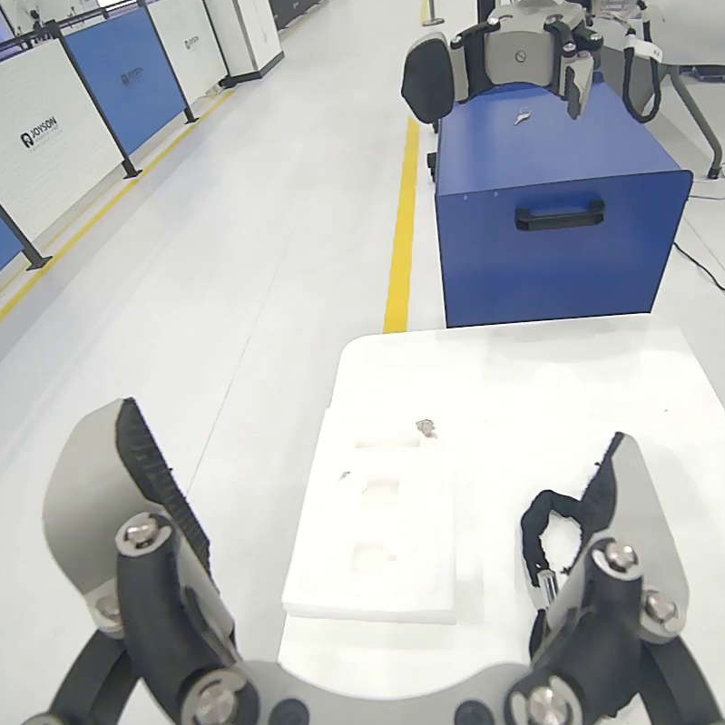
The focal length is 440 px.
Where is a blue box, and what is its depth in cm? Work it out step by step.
Location: (559, 217)
Edges: (437, 210), (688, 191)
Span in the image = √((688 - 437)² + (210 - 191)²) = 252 px
True span ≈ 40.2 cm
Distance from the camera = focal length × true span / span in the image = 440 × 40.2 / 252 = 70.2 cm
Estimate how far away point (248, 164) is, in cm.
333.6
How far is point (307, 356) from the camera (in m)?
1.76
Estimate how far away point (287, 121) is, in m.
3.89
